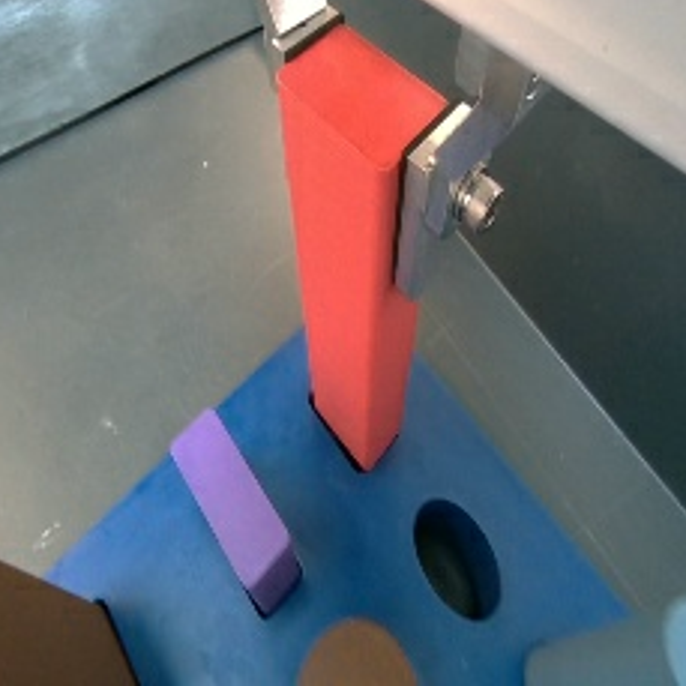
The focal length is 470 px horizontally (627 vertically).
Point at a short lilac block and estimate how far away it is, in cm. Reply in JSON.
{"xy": [259, 546], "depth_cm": 16.7}
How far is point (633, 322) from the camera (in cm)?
27.2
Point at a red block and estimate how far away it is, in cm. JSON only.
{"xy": [348, 112], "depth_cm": 11.8}
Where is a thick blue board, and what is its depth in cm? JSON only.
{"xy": [181, 615], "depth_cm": 20.3}
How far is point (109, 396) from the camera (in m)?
0.299
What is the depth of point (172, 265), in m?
0.343
